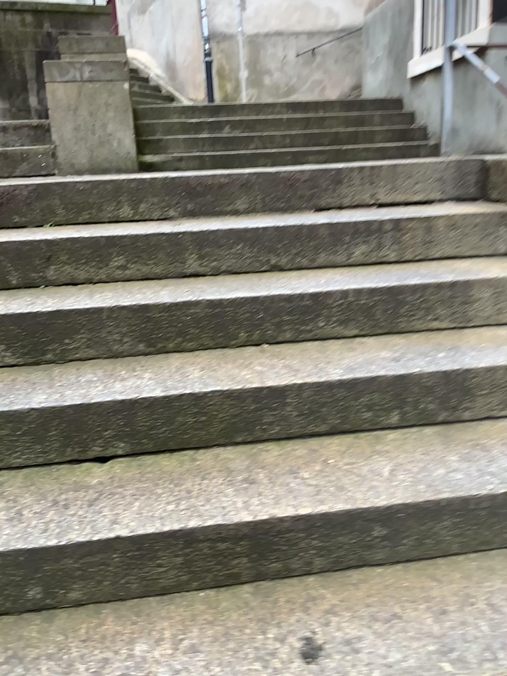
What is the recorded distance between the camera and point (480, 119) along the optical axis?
440 cm

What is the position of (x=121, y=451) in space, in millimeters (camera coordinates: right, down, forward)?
(-340, 315, 1468)

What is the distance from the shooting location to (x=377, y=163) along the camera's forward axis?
2.32 m

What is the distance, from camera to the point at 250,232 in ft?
6.50

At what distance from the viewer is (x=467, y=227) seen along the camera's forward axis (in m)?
2.07

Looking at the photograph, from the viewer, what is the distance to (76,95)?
11.2ft

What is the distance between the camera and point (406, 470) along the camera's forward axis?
1.33 m

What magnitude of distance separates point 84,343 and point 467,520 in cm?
114

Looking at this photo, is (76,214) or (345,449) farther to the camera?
(76,214)

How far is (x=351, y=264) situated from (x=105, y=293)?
848 millimetres

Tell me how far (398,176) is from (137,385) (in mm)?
1448

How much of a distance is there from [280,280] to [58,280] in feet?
2.46

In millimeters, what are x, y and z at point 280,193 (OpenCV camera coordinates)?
(110, -553, 2264)

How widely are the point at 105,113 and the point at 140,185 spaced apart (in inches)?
62.6

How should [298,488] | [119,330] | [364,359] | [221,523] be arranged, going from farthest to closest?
[119,330] → [364,359] → [298,488] → [221,523]

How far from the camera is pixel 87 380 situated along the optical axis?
1530 millimetres

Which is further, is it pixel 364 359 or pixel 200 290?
pixel 200 290

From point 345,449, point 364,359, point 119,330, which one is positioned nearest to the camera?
point 345,449

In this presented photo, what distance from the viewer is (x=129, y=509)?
4.06 ft

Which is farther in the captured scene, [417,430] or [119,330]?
[119,330]

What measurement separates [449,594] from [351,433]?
471 mm

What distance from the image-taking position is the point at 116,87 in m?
3.46

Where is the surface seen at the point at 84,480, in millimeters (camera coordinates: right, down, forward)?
(-406, 362, 1364)
